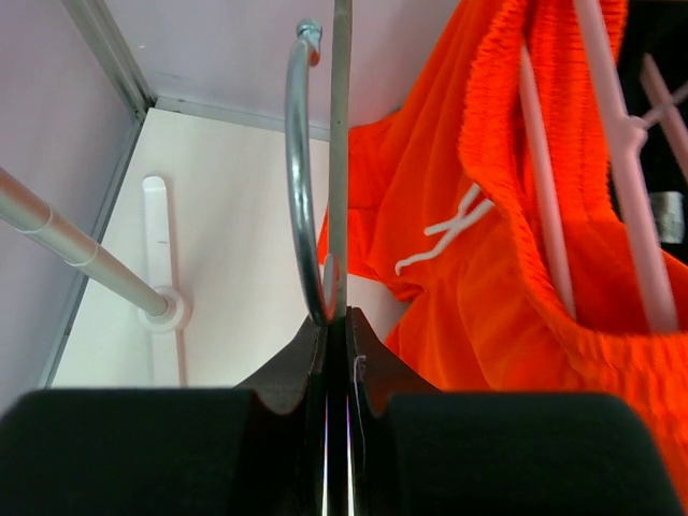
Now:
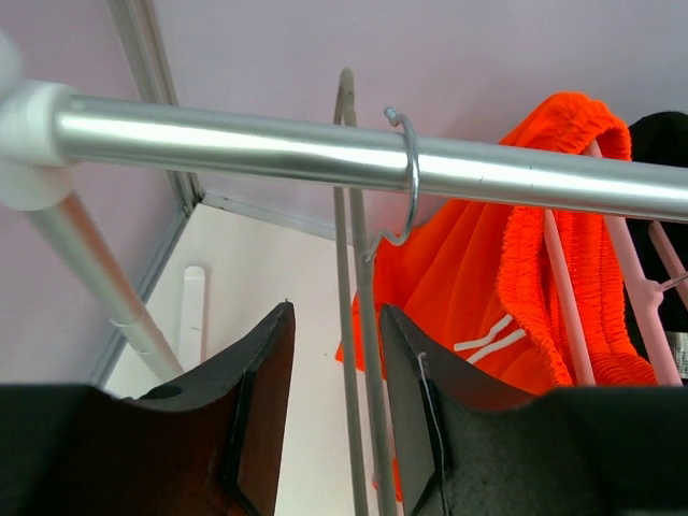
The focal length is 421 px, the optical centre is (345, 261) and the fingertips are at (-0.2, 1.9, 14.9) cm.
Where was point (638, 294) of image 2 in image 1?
[614, 133]
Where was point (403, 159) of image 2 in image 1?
out of view
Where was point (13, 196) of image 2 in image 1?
out of view
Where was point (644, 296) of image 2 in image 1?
[621, 135]
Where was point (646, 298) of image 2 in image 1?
[625, 138]
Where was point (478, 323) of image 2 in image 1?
[452, 201]
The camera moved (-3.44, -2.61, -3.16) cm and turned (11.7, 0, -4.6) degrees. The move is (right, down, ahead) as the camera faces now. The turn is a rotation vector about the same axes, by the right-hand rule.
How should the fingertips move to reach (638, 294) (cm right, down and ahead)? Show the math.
Same point in image 1: (614, 133)
Lens distortion: small
Without the rotation = (614, 133) rotated by (-11.7, 0, 4.6) degrees = (610, 243)
Disparity in y = 243 − 294 = -51 px
Pixels from centre = 243 − 261 = -18 px
Depth = (focal length × move down − pixels from centre × move ahead) ÷ disparity = (421 × (-2.61) − (-18) × (-3.16)) ÷ (-51) = (-1098.81 − 56.88) ÷ (-51) = -1155.69 ÷ (-51) = 22.7 cm
Right of the camera ≈ 16.0 cm
Down from the camera ≈ 1.8 cm
Offset = (right, down, depth) − fingertips = (16.0, 1.8, 22.7) − (-0.2, 1.9, 14.9) = (16.2, -0.1, 7.8) cm
Is that point where the fingertips would close? no
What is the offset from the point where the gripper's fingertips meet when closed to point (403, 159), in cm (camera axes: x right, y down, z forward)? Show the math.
Same point in image 1: out of view, so can't triangulate
Estimated depth ≈ 13.1 cm
Right of the camera = (x − centre x) × depth ÷ focal length = (403 − 345) × 13.1 ÷ 421 = 1.8 cm
Down from the camera = (y − centre y) × depth ÷ focal length = (159 − 261) × 13.1 ÷ 421 = -3.2 cm
Offset = (right, down, depth) − fingertips = (1.8, -3.2, 13.1) − (-0.2, 1.9, 14.9) = (2.0, -5.1, -1.8) cm
Is that point where the fingertips would close? no
